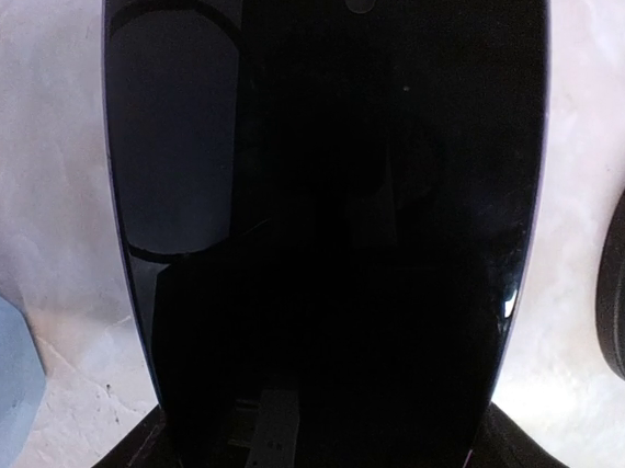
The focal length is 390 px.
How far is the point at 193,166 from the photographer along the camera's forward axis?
0.173ft

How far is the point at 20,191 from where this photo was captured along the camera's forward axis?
0.372 ft

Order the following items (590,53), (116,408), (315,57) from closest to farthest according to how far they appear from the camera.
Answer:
1. (315,57)
2. (590,53)
3. (116,408)

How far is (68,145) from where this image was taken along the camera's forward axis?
0.110 metres

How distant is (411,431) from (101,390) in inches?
4.70

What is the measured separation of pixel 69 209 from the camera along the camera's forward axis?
11.4 centimetres

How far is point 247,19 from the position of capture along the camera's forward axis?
0.047m

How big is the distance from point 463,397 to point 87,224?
0.120 metres

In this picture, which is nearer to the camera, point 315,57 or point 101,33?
point 315,57

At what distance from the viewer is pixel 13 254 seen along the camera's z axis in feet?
0.386

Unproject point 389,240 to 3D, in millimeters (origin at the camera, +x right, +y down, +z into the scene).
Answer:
(11, 1, 55)

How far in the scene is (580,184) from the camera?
11.0cm

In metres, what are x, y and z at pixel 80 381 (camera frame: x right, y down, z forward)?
(-0.091, 0.059, 0.126)

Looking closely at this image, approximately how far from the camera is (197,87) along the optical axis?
49mm

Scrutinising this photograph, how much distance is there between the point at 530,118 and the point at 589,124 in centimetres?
8.8

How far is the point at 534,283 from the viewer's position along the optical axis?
0.382 ft

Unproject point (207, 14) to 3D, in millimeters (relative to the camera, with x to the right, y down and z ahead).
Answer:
(-15, -30, 46)

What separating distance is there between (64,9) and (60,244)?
3.34 inches

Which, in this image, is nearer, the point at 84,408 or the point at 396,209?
the point at 396,209

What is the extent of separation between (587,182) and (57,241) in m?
0.186

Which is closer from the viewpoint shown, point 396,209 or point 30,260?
point 396,209

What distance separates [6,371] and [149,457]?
72mm

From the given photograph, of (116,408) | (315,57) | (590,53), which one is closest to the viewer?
(315,57)
